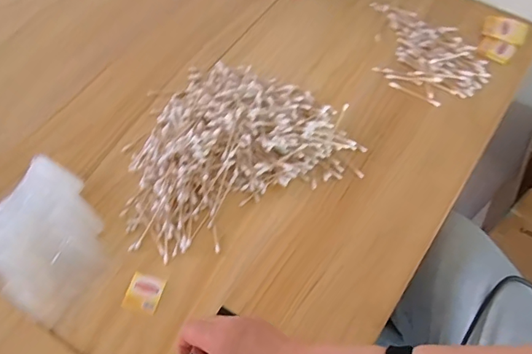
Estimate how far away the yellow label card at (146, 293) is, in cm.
54.3
